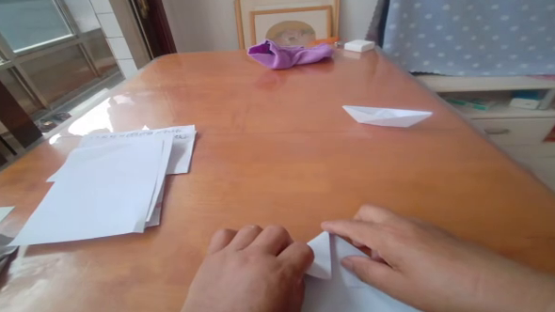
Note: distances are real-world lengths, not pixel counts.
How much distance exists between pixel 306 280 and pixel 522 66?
5.343 feet

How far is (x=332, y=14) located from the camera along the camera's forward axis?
1.330 metres

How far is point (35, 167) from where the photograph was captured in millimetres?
491

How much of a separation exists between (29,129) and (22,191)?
11.70 inches

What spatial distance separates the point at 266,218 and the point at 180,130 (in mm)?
286

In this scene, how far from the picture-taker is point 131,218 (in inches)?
14.03

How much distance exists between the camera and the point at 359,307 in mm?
283

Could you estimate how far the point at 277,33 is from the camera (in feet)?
4.482

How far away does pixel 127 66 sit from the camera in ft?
4.304

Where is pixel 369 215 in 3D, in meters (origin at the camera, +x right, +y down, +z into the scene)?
(0.085, 0.073, 0.310)

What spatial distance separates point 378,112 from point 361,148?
10.7 centimetres

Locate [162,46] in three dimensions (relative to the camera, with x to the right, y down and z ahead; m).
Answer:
(-0.521, -0.659, 1.236)

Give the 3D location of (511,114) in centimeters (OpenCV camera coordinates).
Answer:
(103.3, -25.6, 143.1)

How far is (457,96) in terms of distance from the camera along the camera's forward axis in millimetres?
1515

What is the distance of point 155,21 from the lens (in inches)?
44.61

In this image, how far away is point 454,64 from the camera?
1339mm
